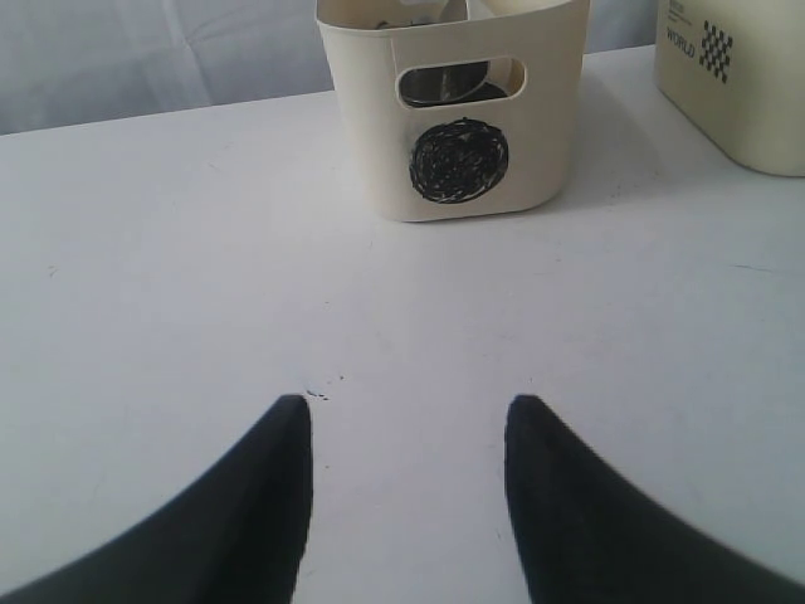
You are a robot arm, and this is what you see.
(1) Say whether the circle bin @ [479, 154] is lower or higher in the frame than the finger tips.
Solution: higher
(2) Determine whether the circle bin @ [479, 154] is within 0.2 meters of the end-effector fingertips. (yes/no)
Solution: no
